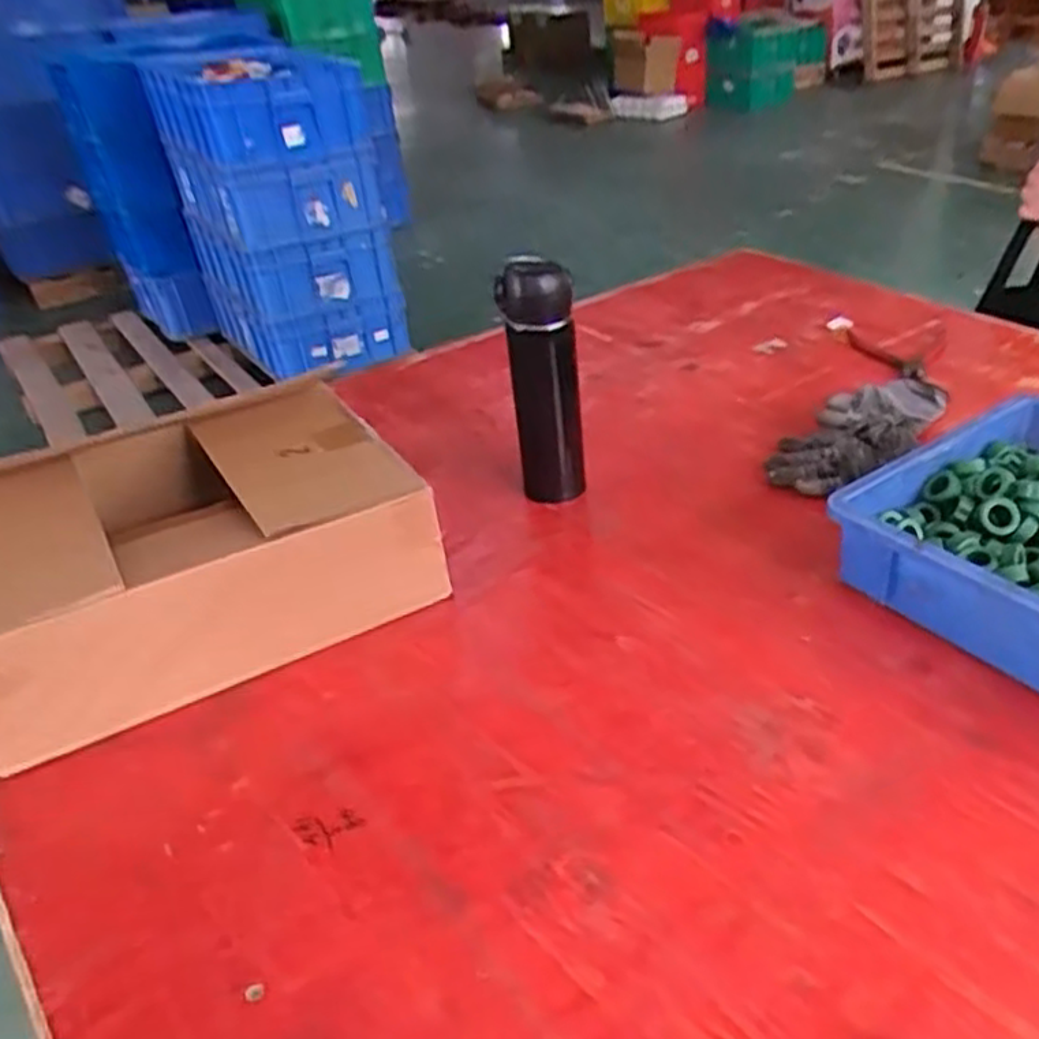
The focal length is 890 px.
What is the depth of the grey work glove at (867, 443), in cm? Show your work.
Opposite edges: (767, 481), (939, 387)
Physical size ≈ 20.5 cm
Apparent size = √((939 − 767)² + (481 − 387)²) = 196 px
Distance from the camera = focal length × physical size / apparent size = 890 × 20.5 / 196 = 93.1 cm
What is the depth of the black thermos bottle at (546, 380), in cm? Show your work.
Opposite edges: (531, 256), (549, 504)
Physical size ≈ 22.3 cm
Apparent size = √((549 − 531)² + (504 − 256)²) = 249 px
Distance from the camera = focal length × physical size / apparent size = 890 × 22.3 / 249 = 79.7 cm
